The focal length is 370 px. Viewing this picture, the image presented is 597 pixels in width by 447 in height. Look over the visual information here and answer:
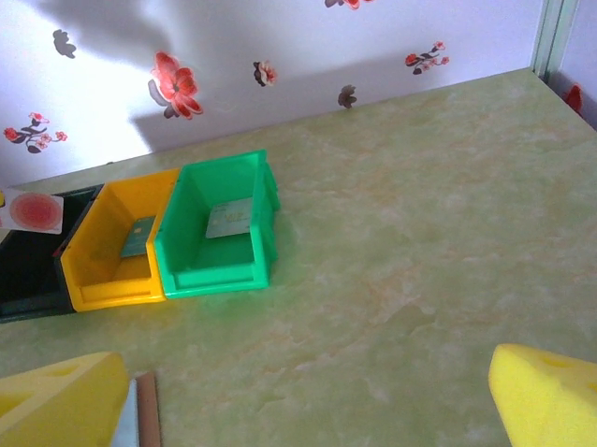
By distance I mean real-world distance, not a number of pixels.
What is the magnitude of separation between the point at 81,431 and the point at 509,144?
0.545 metres

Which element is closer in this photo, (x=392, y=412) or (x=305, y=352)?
(x=392, y=412)

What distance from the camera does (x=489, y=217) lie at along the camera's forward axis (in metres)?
0.411

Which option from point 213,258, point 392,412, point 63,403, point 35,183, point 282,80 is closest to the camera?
point 63,403

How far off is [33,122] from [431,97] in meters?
0.717

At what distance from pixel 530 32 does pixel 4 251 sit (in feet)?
2.697

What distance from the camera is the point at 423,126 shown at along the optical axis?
1.828 ft

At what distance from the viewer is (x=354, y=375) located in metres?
0.329

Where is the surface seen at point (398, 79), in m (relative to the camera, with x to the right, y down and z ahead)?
(0.169, -0.245, 0.613)

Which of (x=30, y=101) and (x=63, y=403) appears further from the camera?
(x=30, y=101)

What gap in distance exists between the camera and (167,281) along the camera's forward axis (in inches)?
15.84

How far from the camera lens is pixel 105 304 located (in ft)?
1.385

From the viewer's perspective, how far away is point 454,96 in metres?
0.592

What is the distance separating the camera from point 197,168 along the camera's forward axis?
1.600 feet

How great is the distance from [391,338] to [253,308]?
0.153 metres

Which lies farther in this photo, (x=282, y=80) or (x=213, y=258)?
(x=282, y=80)

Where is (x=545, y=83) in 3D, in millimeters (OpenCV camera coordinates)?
(406, -231, 591)

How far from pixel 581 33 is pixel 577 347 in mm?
461

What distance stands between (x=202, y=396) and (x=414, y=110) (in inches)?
20.13

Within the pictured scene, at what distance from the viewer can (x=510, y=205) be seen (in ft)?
1.364

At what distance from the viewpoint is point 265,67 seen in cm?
60.0

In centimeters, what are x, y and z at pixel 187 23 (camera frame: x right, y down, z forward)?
(-17.0, -30.5, 55.4)

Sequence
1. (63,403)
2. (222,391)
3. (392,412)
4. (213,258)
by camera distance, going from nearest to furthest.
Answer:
(63,403) → (392,412) → (222,391) → (213,258)
